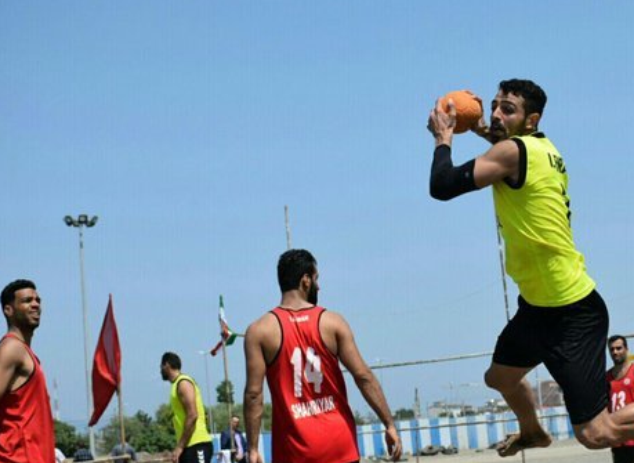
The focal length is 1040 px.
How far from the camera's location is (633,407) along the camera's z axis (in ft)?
17.8

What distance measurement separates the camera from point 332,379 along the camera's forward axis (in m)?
5.72

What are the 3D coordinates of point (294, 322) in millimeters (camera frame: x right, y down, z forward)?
(-121, 500, 5705)

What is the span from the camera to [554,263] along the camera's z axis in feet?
17.9

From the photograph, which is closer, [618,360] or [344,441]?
[344,441]

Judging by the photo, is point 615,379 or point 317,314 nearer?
point 317,314

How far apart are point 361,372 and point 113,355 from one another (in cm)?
1222

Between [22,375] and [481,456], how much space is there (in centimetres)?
3065

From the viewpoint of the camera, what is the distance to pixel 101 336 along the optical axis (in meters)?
17.3

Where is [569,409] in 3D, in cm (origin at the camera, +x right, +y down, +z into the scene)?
(133, 94, 544)

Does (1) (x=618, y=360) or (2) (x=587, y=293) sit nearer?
(2) (x=587, y=293)

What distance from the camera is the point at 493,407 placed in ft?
119

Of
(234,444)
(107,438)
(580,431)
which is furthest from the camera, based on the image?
(107,438)

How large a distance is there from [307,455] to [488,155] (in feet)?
6.10

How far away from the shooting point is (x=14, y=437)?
18.7 ft

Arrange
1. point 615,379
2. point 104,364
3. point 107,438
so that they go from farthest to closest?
1. point 107,438
2. point 104,364
3. point 615,379

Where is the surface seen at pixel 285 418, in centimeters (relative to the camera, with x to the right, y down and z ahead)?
(-17, 102, 569)

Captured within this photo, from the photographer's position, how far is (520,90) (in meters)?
5.64

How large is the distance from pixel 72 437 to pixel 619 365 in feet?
118

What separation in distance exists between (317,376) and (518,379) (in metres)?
1.17

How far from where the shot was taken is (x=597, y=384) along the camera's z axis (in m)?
5.40

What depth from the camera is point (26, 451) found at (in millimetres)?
5712

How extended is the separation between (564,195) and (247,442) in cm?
225
